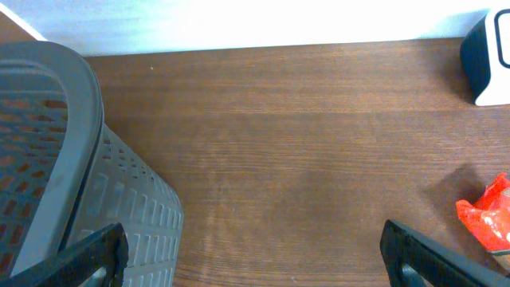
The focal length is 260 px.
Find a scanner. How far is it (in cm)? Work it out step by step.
Location: (490, 56)
Edge pixels: (484, 17), (484, 105)
Size in pixels = 105 - 17 = 88 px
True size ~ 13.1 cm
Depth = focal length * true size / size in pixels = 260 * 13.1 / 88 = 38.7 cm
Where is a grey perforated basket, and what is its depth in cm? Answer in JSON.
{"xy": [72, 160], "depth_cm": 14.2}
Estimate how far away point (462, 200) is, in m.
0.35
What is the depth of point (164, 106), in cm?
48.6
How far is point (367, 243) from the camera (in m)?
0.36
